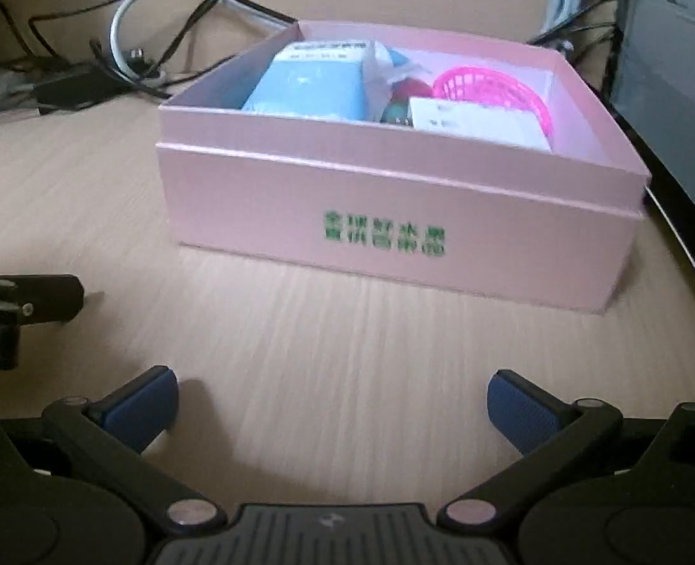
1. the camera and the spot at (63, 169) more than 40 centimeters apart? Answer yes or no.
no
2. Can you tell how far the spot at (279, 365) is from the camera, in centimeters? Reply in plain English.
The spot at (279, 365) lies at roughly 16.5 centimeters from the camera.
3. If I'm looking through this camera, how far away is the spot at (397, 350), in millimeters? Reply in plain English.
Relative to the camera, the spot at (397, 350) sits at a depth of 173 millimeters.
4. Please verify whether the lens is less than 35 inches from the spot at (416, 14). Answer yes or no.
yes
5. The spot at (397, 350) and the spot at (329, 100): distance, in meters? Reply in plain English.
The 3D distance between the spot at (397, 350) and the spot at (329, 100) comes to 0.126 meters.
